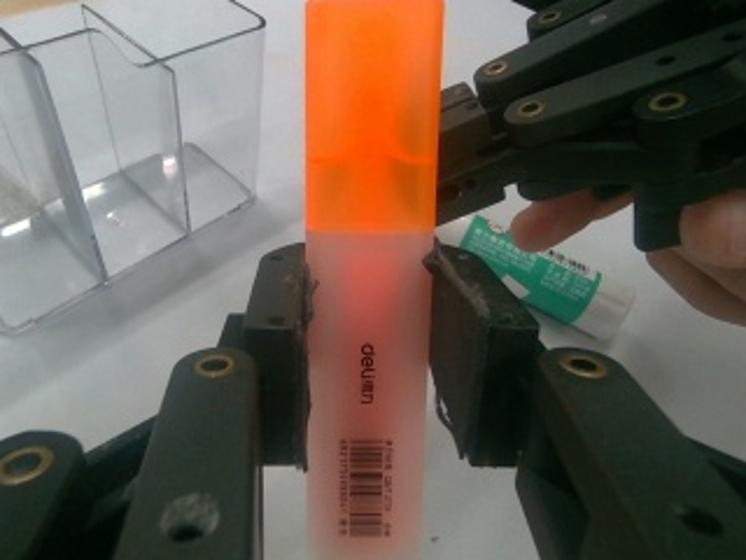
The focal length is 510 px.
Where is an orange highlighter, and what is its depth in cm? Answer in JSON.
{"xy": [371, 38], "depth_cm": 8.2}
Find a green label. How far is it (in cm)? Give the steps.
Position in the image: (546, 278)
Edges: (464, 238), (589, 300)
Size in the image = √((589 - 464)² + (300 - 238)²) = 140 px
Physical size ≈ 5.6 cm
Distance = focal length · physical size / size in the image = 510 · 5.6 / 140 = 20.4 cm
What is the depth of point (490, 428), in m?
0.076
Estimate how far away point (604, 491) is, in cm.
5.1
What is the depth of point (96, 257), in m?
0.192
